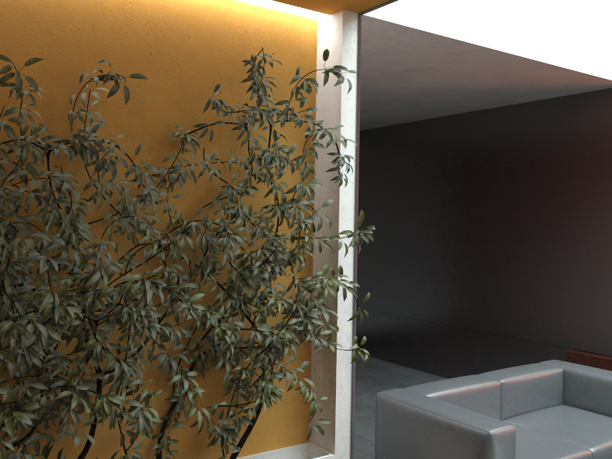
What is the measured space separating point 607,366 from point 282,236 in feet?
12.0

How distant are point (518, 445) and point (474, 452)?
67cm

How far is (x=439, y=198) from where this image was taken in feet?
23.8

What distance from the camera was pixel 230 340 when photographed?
3240 mm

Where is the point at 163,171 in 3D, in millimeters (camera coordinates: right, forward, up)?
(-714, 3099, 290)

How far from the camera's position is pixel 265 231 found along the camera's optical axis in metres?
3.65

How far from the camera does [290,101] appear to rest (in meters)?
3.73

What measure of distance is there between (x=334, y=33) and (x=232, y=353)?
6.38ft

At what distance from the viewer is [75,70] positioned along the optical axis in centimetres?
300

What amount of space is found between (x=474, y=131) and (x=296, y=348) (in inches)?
158

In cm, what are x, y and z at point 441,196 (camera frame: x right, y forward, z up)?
(157, 723, 39)

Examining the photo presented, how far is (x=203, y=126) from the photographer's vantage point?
10.7 feet

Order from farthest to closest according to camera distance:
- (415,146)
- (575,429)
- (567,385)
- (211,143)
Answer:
1. (415,146)
2. (567,385)
3. (575,429)
4. (211,143)

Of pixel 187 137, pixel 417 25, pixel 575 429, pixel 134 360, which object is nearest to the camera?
pixel 134 360

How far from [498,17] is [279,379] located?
9.73 ft

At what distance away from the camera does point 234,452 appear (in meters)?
3.39

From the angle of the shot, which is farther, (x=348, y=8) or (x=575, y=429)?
(x=575, y=429)

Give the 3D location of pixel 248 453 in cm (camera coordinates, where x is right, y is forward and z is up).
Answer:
(-33, 362, -129)

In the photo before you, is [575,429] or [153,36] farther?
[575,429]

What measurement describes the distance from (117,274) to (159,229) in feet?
1.04

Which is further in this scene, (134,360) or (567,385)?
(567,385)

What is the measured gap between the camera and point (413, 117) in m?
7.31

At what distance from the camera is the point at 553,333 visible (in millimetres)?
6070
